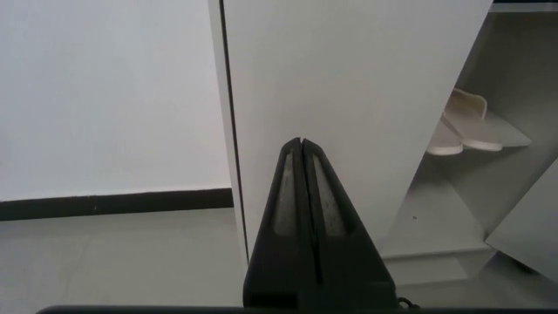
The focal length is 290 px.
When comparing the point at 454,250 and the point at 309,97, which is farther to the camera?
the point at 454,250

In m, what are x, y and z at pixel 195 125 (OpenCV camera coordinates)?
(-0.196, -0.084, 0.681)

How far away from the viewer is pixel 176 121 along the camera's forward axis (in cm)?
66.9

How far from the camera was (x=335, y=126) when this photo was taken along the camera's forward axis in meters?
0.353

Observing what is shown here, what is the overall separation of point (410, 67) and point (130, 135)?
2.035 feet

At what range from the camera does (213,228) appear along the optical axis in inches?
31.63

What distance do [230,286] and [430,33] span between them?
2.135 feet

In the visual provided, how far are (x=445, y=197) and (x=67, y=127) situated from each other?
92.1 centimetres

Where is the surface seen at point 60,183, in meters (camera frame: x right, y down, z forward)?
(-0.574, 0.061, 0.754)

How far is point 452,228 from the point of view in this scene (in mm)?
657

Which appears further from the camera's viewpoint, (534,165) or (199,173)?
(199,173)

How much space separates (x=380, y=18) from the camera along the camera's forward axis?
10.93 inches

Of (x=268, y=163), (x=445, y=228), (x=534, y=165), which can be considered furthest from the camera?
(x=445, y=228)

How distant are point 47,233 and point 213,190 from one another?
46.6 cm

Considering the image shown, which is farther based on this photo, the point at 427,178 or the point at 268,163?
the point at 427,178

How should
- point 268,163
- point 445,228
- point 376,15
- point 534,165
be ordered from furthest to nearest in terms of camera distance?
point 445,228, point 534,165, point 268,163, point 376,15

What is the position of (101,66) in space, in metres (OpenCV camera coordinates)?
(-0.357, -0.189, 0.578)

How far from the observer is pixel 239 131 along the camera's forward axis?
0.336m

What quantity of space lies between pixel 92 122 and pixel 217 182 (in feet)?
1.078

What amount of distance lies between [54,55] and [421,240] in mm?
849

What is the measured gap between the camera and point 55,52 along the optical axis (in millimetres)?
555

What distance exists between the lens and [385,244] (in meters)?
0.622

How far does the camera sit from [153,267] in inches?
28.56
